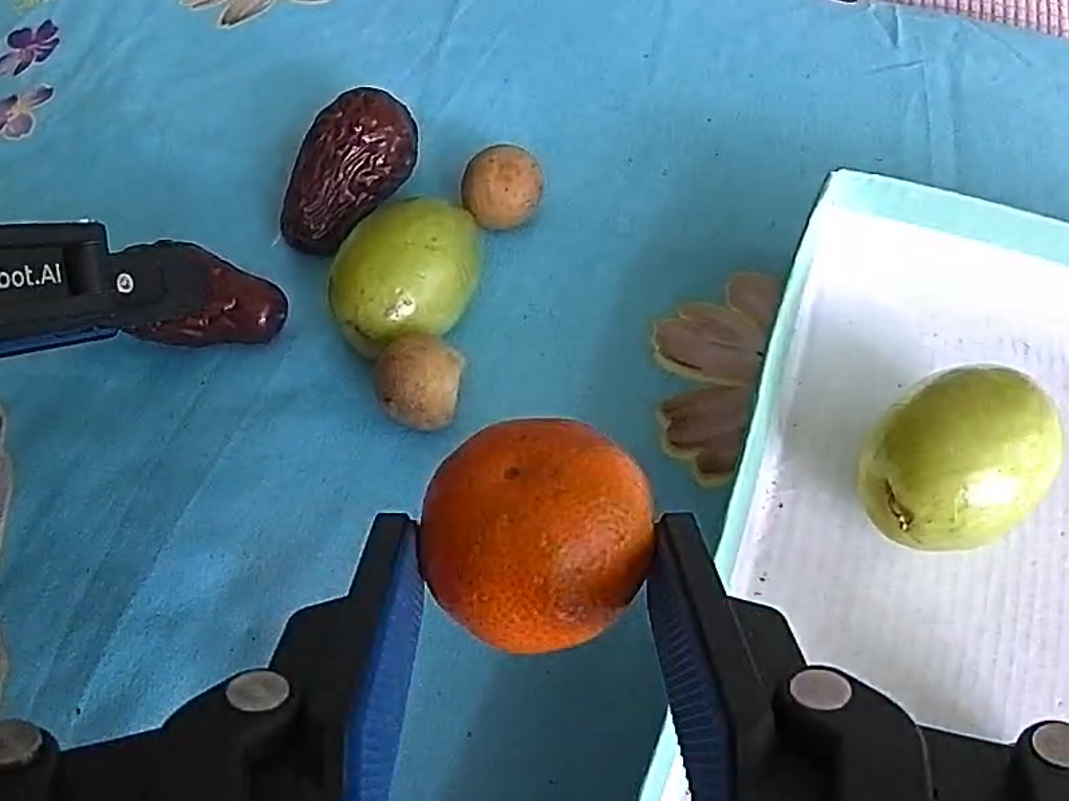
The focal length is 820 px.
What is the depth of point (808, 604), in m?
0.168
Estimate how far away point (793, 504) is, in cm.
18.4
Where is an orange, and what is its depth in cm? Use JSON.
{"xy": [537, 539], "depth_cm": 10.5}
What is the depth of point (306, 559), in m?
0.188
